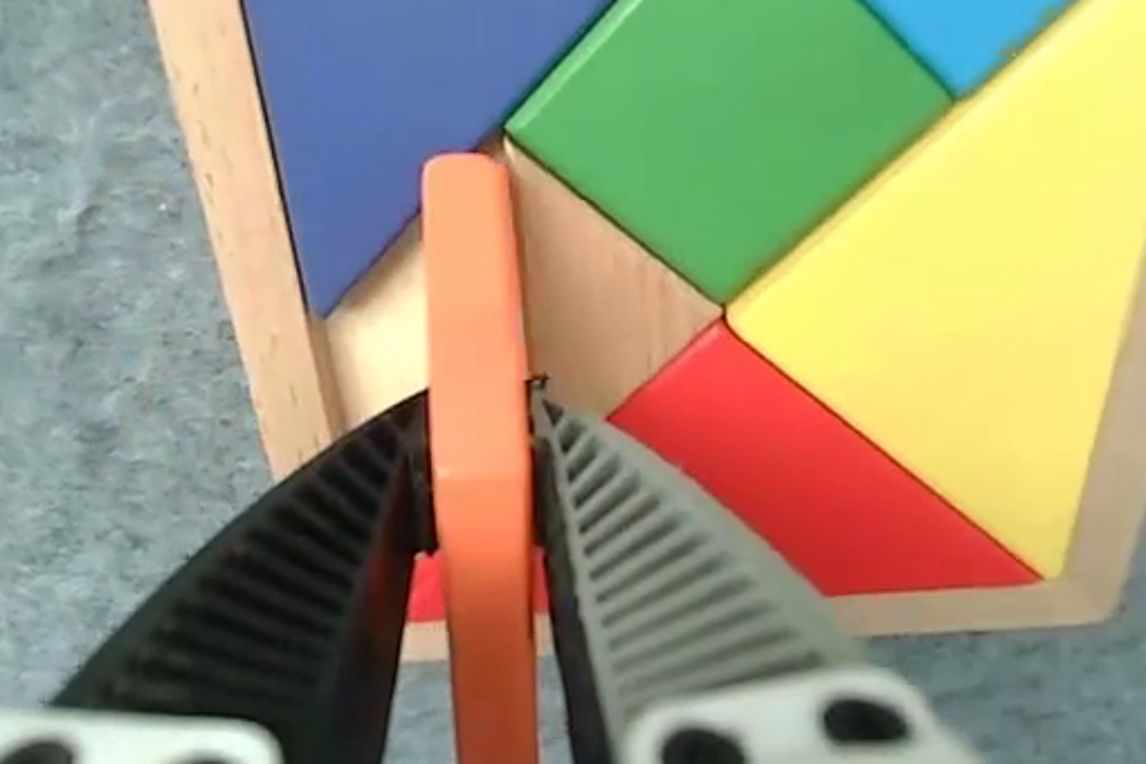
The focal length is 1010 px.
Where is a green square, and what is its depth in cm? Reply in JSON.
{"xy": [726, 91], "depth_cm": 11.0}
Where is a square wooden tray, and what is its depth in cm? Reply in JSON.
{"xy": [192, 117], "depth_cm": 11.4}
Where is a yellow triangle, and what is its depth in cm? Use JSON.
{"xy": [987, 270], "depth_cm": 12.0}
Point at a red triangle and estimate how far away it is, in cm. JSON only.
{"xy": [816, 475], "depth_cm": 13.6}
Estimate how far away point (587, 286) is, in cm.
12.4
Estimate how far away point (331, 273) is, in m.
0.124
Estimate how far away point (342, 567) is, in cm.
9.8
